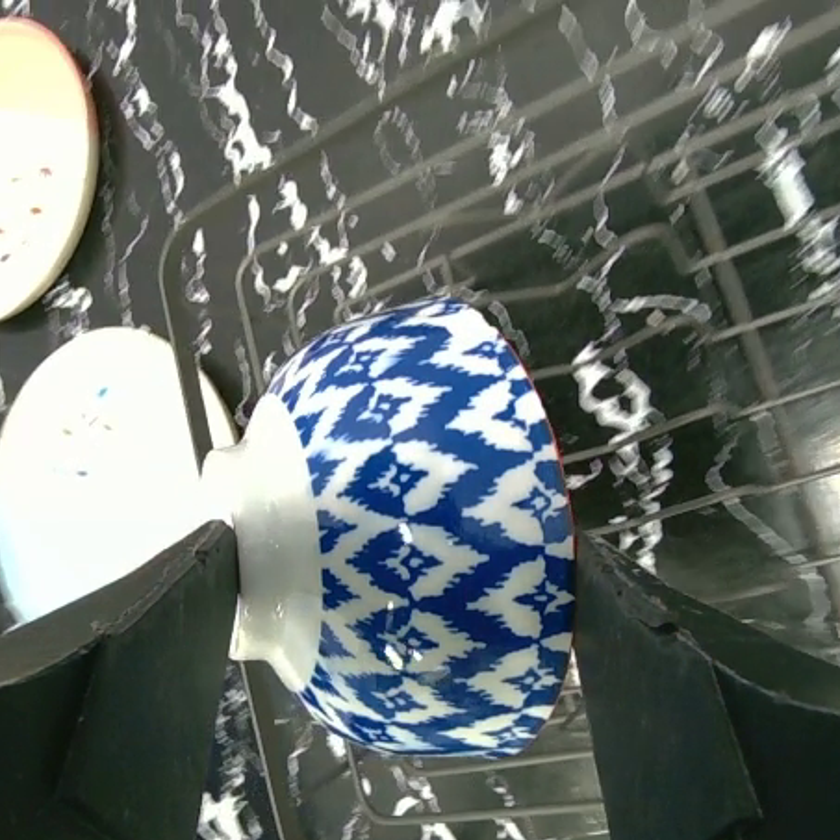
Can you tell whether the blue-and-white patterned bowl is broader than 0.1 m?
no
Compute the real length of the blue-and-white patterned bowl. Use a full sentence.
Measured along its longest side, the blue-and-white patterned bowl is about 0.092 m.
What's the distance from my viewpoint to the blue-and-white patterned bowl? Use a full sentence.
The blue-and-white patterned bowl has a depth from the camera of 0.132 m.
